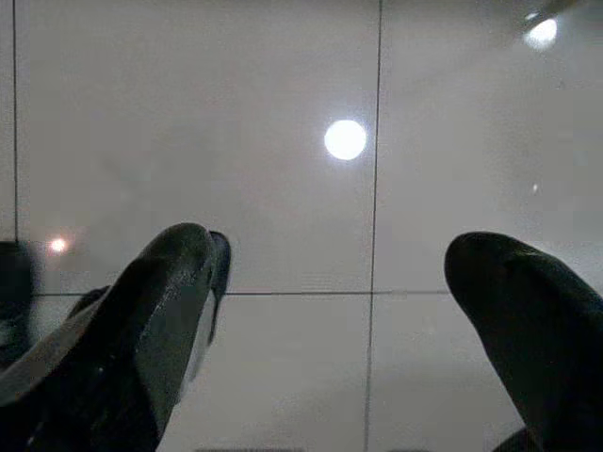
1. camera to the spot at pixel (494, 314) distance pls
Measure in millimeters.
It's roughly 85 millimeters from the lens.
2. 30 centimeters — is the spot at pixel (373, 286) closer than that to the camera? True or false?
False.
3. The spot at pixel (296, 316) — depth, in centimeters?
66.7 centimeters from the camera.
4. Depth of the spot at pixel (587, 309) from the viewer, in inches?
Estimated at 2.5 inches.
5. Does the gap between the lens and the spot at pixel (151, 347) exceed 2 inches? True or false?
True.
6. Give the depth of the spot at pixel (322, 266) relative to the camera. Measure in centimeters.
I'd say 66.2 centimeters.
